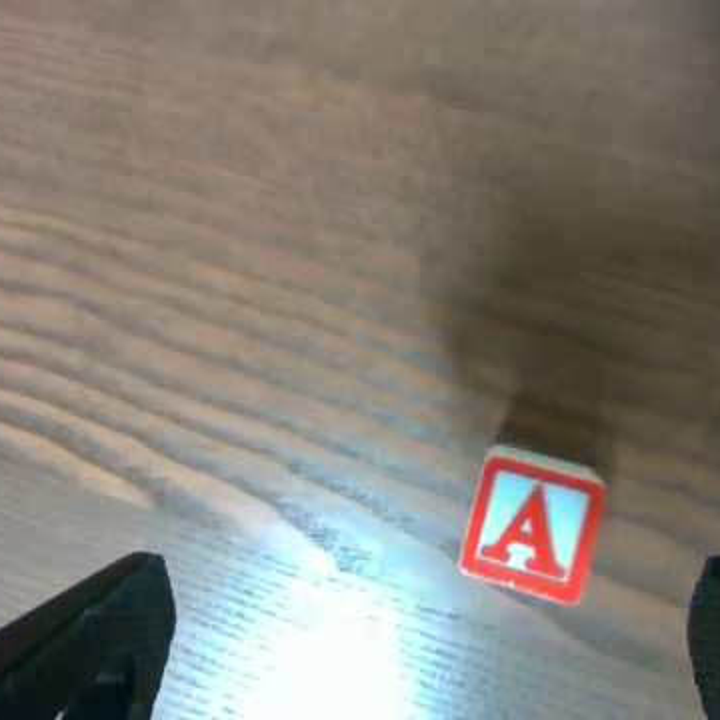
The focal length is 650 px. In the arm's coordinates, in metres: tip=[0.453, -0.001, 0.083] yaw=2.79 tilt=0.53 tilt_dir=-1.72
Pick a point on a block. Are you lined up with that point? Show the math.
Block: pixel (535, 529)
Spot straight below the gripper: (460, 498)
Offset right in the image ≈ 0.020 m
Offset up in the image ≈ -0.002 m
Image right, in the arm's axes = (cos(yaw), sin(yaw)) = (cos(2.79), sin(2.79)) = (-0.939, 0.344)
Image up, in the arm's axes = (-sin(yaw), cos(yaw)) = (-0.344, -0.939)
Move = offset right * image right + offset up * image up = 0.020 * (-0.939, 0.344) + (-0.002) * (-0.344, -0.939) = (-0.018, 0.009) m
Goal = tip + move = (0.453, -0.001) + (-0.018, 0.009) = (0.435, 0.008) m
Length of the move = sqrt((-0.018)^2 + 0.009^2) = 0.02012 m
Lined up (within 0.02 m)? 0.02012 >= 0.02, so no
